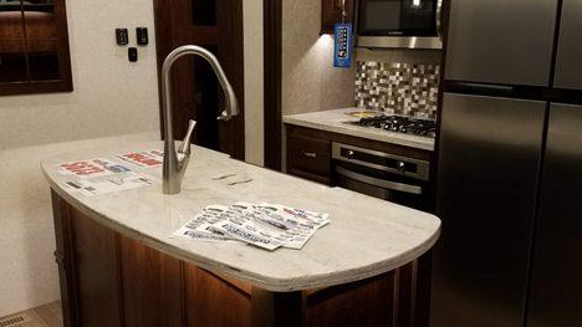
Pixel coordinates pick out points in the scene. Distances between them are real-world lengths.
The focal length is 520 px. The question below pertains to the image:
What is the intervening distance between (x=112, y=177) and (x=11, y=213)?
128 centimetres

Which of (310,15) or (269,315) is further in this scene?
(310,15)

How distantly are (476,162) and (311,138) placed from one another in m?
1.33

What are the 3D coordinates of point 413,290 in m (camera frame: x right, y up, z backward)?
(0.39, -0.40, -1.67)

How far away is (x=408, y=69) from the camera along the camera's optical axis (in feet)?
11.9

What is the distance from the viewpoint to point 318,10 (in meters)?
3.78

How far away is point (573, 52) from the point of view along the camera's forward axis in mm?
2091

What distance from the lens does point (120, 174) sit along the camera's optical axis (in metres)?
2.21

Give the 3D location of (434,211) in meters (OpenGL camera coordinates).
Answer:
(0.75, -0.25, -2.71)

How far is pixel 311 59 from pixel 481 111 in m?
1.66

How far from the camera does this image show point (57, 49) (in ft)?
9.89

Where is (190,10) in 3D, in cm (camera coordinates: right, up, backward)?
(-67, 103, -351)

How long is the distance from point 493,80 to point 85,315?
216 centimetres

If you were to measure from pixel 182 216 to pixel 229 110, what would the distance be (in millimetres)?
418

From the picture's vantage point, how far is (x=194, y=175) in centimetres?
219

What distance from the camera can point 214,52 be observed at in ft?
12.2

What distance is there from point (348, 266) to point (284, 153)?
8.37ft

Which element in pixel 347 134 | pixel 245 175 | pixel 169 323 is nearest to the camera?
pixel 169 323

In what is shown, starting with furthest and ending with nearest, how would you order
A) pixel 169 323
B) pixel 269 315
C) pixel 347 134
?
pixel 347 134 → pixel 169 323 → pixel 269 315

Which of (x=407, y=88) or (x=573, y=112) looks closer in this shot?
(x=573, y=112)

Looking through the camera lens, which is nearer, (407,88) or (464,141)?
(464,141)

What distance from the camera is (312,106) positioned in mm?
3877

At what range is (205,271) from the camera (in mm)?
1606
